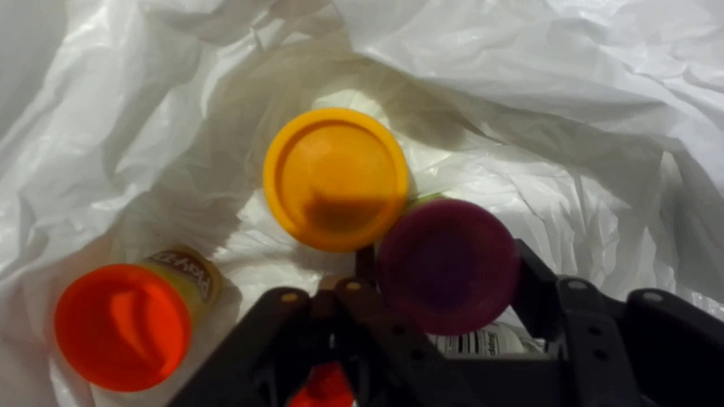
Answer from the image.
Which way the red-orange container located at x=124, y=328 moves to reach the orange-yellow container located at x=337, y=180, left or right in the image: right.
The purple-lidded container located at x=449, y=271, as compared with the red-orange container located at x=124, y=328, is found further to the right in the image.
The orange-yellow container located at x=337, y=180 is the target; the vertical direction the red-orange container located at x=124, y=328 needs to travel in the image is up.
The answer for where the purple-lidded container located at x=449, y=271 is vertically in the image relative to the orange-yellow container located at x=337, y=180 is down.
